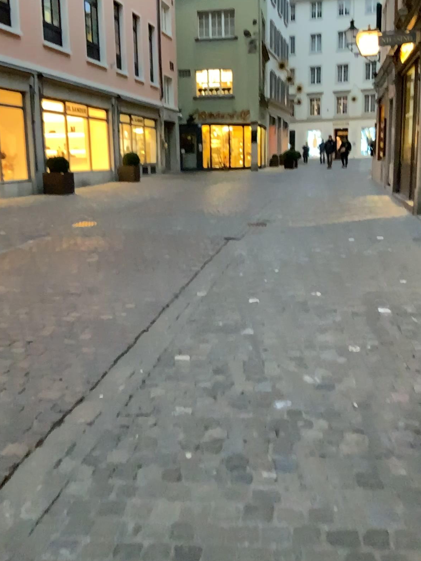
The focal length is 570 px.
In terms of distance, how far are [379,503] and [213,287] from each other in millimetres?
2860

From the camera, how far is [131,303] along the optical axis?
4.38 m

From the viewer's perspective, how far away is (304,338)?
3645 mm

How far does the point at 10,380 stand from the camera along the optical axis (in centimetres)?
314

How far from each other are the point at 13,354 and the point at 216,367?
4.06ft

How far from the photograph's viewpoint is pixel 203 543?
72.6 inches

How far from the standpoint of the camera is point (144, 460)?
2345mm

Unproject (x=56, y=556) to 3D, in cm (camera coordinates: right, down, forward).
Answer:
(-48, 86, 183)

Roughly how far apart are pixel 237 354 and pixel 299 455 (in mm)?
1164

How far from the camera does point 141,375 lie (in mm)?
3178

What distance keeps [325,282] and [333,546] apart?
3066 mm

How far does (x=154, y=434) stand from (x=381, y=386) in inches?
46.8

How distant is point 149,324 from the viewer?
13.1ft

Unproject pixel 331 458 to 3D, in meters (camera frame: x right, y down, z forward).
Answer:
(0.48, 0.71, 2.29)

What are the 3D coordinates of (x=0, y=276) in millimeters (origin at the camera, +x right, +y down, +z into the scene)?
(-1754, -32, 4788)

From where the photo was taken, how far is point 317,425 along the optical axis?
2.55 meters

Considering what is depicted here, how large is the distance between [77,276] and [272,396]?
8.37 feet

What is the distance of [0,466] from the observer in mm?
2351
